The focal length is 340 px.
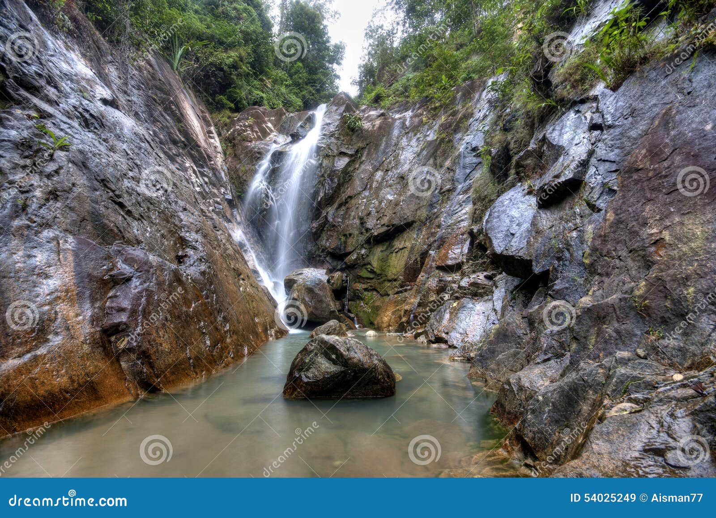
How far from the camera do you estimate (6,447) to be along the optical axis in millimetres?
2777

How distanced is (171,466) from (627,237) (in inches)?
187

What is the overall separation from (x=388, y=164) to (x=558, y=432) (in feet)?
42.1

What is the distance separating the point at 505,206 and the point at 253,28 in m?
20.2

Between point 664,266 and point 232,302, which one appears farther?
point 232,302

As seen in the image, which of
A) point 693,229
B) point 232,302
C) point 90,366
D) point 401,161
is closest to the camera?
point 693,229

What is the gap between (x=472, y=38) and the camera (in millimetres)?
15547

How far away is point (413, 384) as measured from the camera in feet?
16.8

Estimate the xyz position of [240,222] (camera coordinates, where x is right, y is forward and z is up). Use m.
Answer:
(-4.79, 13.76, 1.48)

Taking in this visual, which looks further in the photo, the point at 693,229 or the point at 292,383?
the point at 292,383

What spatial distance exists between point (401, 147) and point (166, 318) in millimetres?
12004

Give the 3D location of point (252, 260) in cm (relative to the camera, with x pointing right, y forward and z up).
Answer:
(-394, 1261, -5)

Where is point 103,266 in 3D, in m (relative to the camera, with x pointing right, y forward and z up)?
(-3.18, 4.21, -0.09)

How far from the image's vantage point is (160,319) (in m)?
4.57

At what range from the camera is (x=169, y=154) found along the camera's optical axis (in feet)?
34.2

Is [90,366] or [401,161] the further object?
[401,161]

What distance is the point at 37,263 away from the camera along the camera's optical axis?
363 cm

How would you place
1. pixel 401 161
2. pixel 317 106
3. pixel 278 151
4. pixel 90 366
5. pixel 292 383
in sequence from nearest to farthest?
pixel 90 366
pixel 292 383
pixel 401 161
pixel 278 151
pixel 317 106

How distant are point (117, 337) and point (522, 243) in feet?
19.4

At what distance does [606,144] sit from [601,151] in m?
0.10

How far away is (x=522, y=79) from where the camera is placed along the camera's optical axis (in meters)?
8.80

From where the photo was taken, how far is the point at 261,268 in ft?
42.6

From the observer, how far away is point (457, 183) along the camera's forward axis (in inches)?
444
